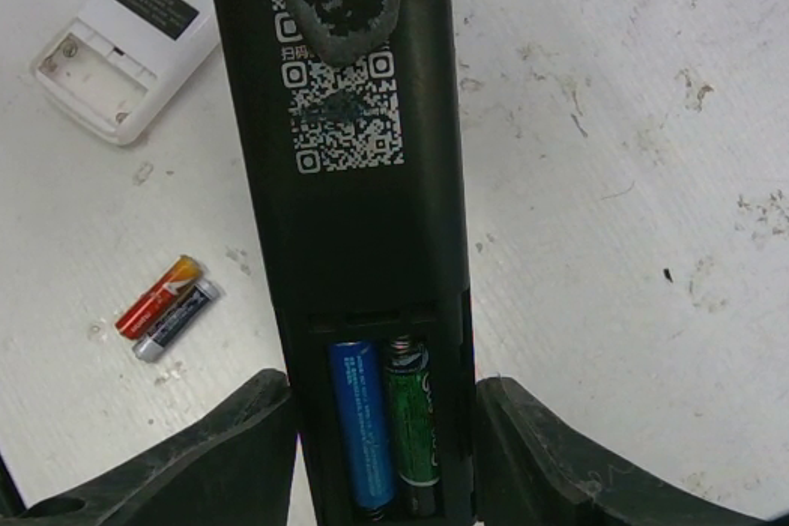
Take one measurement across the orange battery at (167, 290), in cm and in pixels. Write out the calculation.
Real size ≈ 4.2 cm
Edge pixels: (123, 335), (195, 263)
Size in the image = √((195 − 123)² + (335 − 263)²) = 102 px
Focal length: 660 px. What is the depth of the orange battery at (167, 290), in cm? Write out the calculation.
Depth = focal length × real size / size in the image = 660 × 4.2 / 102 = 27.2 cm
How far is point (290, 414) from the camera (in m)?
0.133
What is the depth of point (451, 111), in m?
0.118
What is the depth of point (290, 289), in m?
0.126
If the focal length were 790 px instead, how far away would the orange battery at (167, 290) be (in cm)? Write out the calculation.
Depth = focal length × real size / size in the image = 790 × 4.2 / 102 = 32.5 cm
